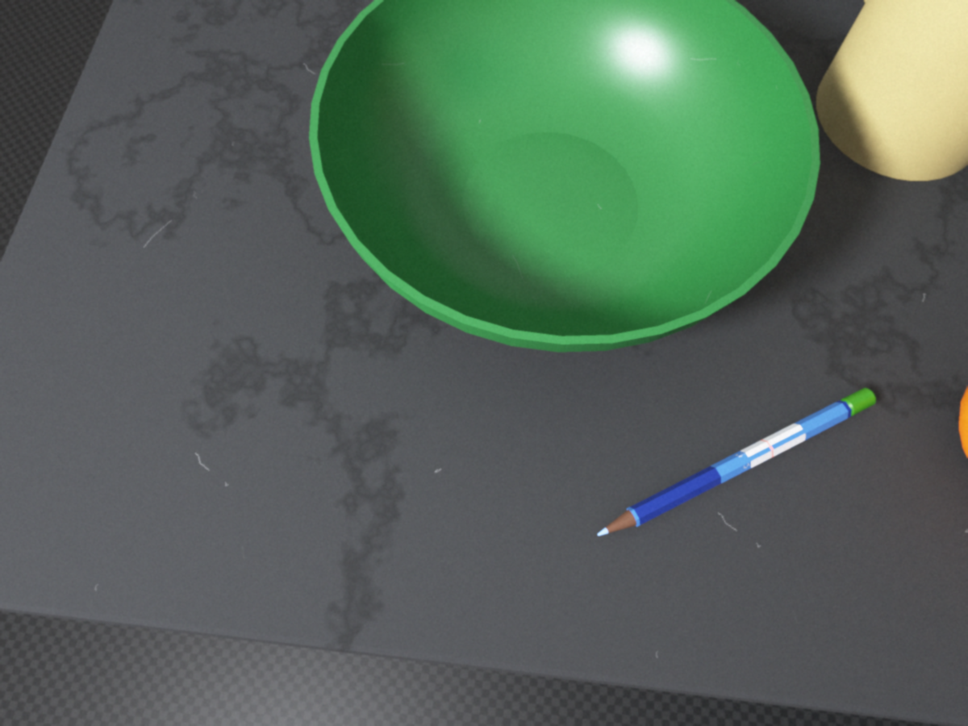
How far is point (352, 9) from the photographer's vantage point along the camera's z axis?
0.391m

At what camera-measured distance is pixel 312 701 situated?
40.61 inches

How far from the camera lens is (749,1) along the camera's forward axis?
0.398m

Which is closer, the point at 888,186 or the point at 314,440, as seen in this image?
the point at 314,440

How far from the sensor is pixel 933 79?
304 mm

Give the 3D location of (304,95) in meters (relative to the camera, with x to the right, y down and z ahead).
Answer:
(-0.087, -0.129, 0.367)

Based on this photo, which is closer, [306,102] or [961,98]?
[961,98]

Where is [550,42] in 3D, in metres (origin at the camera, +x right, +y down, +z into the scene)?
(0.031, -0.149, 0.353)

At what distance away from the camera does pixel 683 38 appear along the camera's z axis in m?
0.336

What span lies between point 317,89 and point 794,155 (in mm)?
187

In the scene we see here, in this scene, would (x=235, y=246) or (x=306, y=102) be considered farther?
(x=306, y=102)

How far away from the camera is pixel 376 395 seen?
1.000ft

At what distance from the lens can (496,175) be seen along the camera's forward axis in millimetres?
345

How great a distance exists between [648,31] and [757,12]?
3.60 inches

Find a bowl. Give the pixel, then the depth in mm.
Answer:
[565,161], 348 mm

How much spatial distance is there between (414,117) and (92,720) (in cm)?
102.5

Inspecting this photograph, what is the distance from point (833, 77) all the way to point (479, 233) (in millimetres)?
181

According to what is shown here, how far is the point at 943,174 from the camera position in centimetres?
35.0
